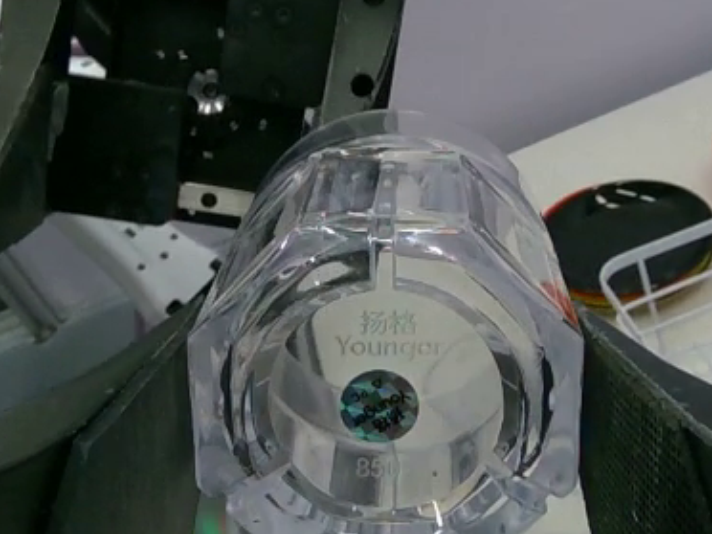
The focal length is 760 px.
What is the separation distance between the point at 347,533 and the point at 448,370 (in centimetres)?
3.0

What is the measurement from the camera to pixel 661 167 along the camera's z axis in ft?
2.417

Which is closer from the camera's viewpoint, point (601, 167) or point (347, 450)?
point (347, 450)

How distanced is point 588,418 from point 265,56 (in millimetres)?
173

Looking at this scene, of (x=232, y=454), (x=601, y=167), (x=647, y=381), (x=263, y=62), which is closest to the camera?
(x=647, y=381)

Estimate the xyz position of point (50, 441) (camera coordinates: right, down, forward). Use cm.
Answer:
(-3.2, 1.8, 8.3)

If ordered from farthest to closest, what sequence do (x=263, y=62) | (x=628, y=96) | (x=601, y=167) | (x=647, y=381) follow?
(x=628, y=96), (x=601, y=167), (x=263, y=62), (x=647, y=381)

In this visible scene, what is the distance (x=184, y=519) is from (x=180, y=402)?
1.9 centimetres

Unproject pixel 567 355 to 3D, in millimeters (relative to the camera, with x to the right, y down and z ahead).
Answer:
(32, 13, 115)

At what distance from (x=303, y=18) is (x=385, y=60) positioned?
0.031 meters

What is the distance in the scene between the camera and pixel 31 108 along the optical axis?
21.9 centimetres

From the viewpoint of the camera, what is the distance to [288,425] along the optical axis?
0.118 m

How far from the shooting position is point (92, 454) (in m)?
0.083

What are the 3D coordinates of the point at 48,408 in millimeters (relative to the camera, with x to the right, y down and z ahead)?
(-37, 17, 95)

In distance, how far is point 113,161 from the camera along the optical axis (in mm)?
250

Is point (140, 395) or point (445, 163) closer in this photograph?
point (140, 395)

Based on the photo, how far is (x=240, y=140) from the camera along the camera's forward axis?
261 millimetres

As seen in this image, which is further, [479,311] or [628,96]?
[628,96]

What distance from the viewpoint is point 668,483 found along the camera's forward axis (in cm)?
8.7

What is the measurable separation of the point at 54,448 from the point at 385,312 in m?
0.049

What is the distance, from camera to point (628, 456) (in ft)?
0.335

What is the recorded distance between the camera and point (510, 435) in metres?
0.118

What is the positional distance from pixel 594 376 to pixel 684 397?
0.024 m
